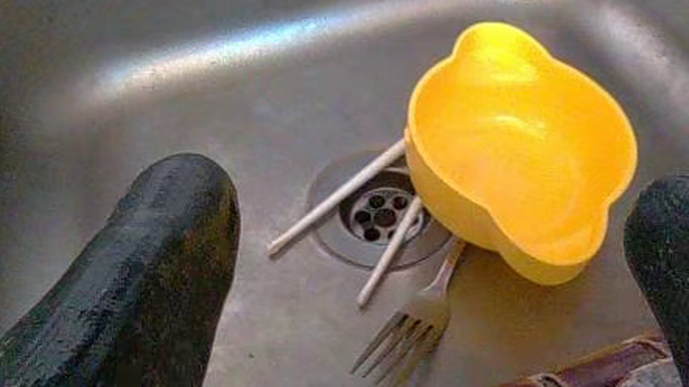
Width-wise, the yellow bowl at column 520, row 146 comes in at 103 mm.
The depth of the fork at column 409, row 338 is 286 mm.
